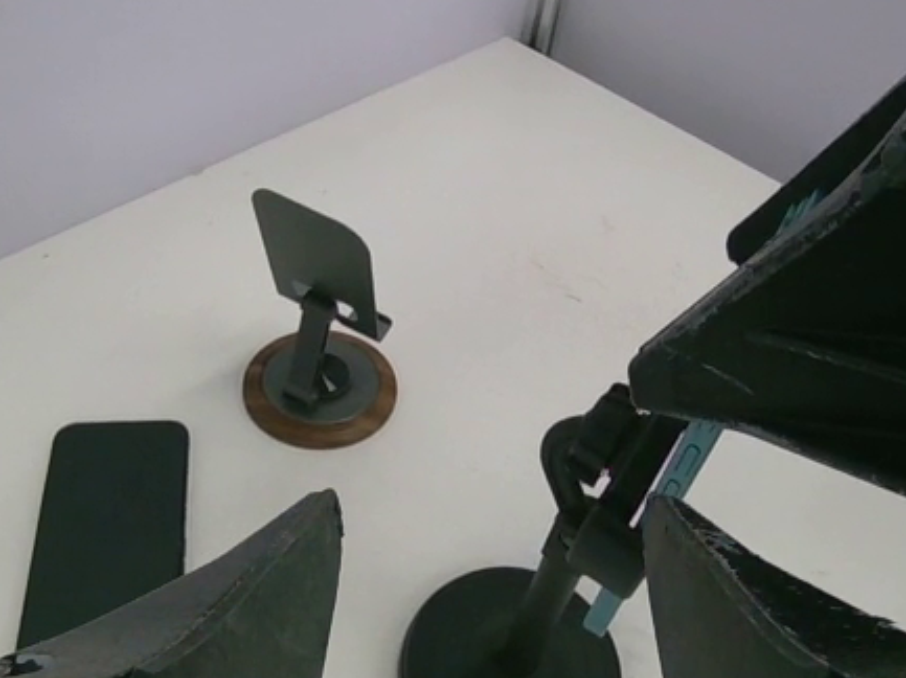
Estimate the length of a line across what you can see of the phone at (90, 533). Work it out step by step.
Actual size ≈ 7.3 cm
Opposite edges: (38, 525), (183, 549)
Size in pixels = √((183 − 38)² + (549 − 525)²) = 147 px
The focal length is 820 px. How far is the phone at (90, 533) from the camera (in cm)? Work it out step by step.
Distance = focal length × actual size / size in pixels = 820 × 7.3 / 147 = 40.7 cm
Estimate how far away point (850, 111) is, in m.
0.75
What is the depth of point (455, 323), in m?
0.57
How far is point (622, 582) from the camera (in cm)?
24.6
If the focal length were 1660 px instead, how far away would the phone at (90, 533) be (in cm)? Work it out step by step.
Distance = focal length × actual size / size in pixels = 1660 × 7.3 / 147 = 82.4 cm
